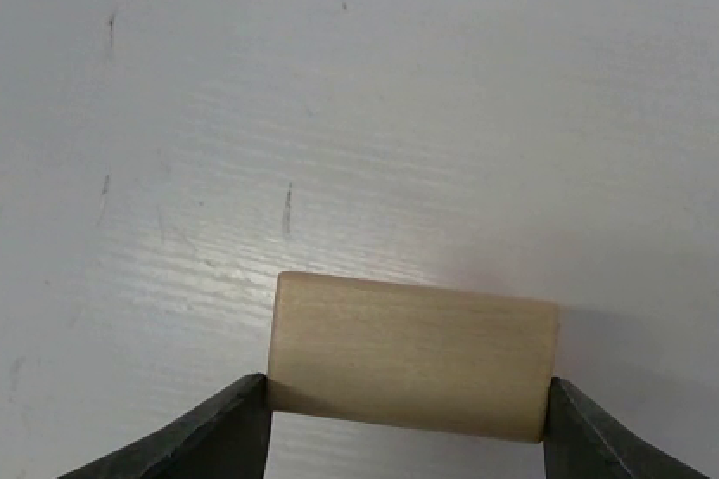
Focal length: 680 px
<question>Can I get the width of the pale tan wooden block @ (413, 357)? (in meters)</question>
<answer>0.029 m</answer>
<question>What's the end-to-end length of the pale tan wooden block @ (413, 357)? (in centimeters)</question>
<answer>5.9 cm</answer>
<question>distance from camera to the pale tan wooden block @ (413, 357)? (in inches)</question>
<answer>5.5 in</answer>
